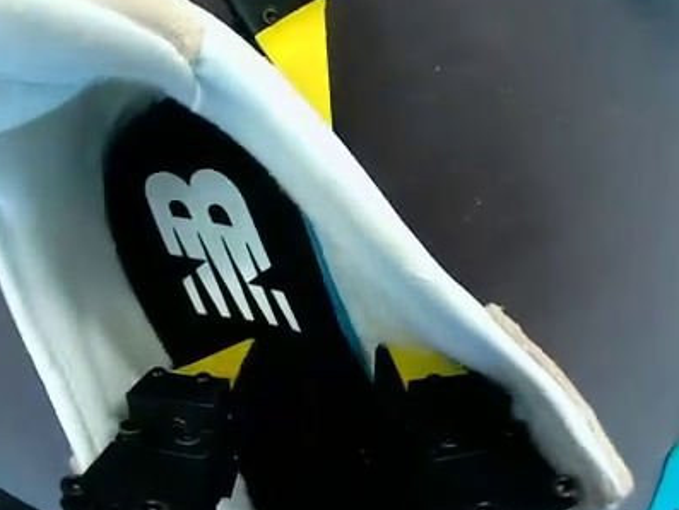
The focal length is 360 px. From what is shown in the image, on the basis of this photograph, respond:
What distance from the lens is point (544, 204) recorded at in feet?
0.467

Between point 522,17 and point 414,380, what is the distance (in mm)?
161

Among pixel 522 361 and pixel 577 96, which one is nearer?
pixel 522 361

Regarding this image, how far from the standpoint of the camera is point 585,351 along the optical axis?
15.8 cm

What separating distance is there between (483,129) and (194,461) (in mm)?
150

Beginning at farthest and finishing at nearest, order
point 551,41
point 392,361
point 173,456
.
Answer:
1. point 551,41
2. point 392,361
3. point 173,456

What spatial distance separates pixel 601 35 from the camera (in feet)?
0.421

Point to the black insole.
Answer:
(202, 242)

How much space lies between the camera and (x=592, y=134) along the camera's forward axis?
138 millimetres

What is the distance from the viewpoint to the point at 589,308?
0.153m

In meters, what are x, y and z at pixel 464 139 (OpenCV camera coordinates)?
(0.052, -0.046, 0.136)

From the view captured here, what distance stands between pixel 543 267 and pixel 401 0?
134 mm

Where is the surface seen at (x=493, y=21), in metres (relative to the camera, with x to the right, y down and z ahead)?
(0.072, -0.102, 0.127)

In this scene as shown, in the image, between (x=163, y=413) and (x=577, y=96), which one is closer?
(x=163, y=413)

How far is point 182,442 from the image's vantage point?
67 mm

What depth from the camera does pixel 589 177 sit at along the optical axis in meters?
0.141

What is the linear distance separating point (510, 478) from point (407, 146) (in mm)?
118

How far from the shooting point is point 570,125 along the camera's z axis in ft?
0.448
